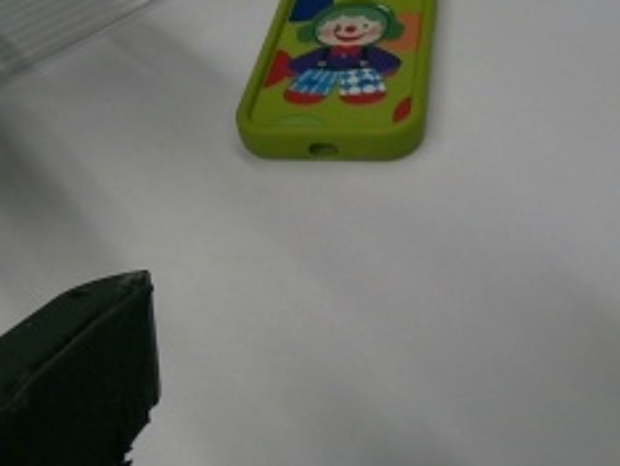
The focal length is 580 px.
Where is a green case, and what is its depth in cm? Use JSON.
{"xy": [335, 96], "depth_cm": 23.4}
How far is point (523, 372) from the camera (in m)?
0.17
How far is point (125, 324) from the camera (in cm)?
7.7
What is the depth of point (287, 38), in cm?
26.4
